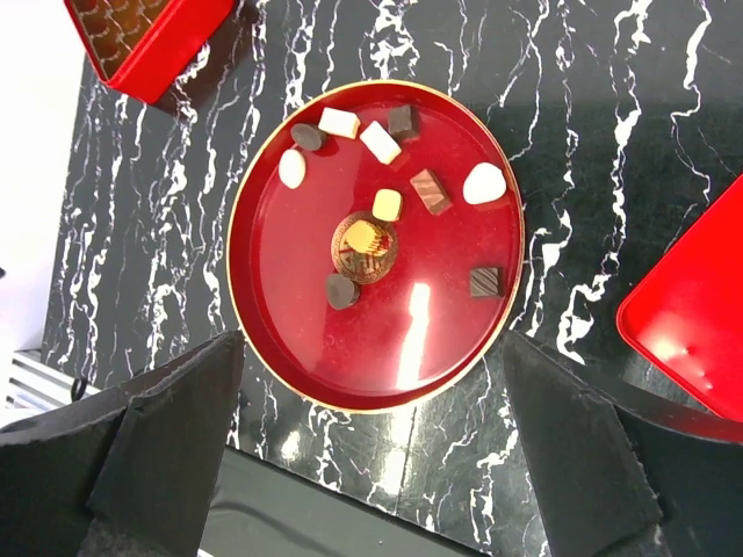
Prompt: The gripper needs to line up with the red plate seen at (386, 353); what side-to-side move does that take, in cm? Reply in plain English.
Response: 1.1 cm to the right, roughly.

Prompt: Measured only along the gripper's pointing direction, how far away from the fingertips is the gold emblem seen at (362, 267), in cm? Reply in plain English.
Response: About 21.0 cm along the axis.

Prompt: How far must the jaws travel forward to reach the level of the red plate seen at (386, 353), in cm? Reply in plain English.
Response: Looks like 14.0 cm.

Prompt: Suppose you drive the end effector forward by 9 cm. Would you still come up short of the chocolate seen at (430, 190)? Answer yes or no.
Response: yes

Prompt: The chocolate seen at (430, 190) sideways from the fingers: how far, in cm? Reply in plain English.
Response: 4.9 cm to the right or so.

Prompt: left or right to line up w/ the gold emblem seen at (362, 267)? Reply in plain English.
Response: From what I can see, left.

